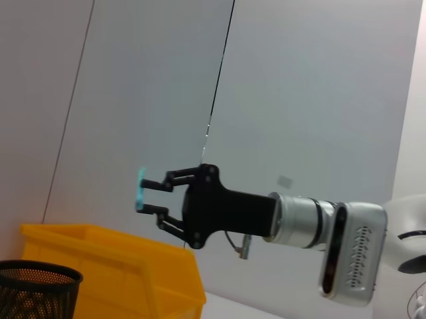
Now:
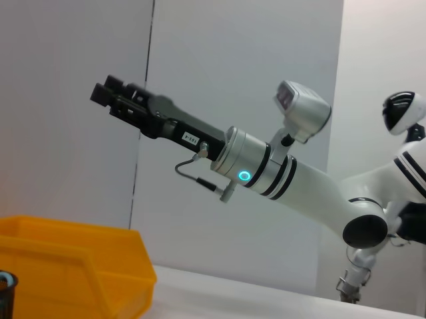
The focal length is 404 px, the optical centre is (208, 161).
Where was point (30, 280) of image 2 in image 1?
[93, 282]
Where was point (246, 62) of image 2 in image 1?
[313, 100]
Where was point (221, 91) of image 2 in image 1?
[285, 125]
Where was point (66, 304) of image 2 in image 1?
[121, 309]
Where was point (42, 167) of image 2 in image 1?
[113, 181]
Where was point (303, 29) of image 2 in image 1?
[374, 71]
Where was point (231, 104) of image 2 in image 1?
[294, 139]
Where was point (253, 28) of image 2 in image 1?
[323, 67]
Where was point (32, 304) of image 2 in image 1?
[92, 306]
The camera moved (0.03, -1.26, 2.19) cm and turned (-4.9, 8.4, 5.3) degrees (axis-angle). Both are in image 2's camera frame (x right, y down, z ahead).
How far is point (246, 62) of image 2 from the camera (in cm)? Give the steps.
Same point in image 1: (313, 100)
Lens distortion: small
Corrected for the turn = (313, 100) rotated by (4.9, -8.4, -5.3) degrees = (245, 59)
Shift in y = 59 − 62 = -3 px, too small to triangulate
Estimated depth ≈ 84.8 cm
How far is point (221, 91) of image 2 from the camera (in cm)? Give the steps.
Same point in image 1: (285, 125)
Lens distortion: small
Corrected for the turn = (285, 125) rotated by (4.9, -8.4, -5.3) degrees = (220, 86)
Shift in y = 86 − 91 = -5 px, too small to triangulate
Estimated depth ≈ 86.1 cm
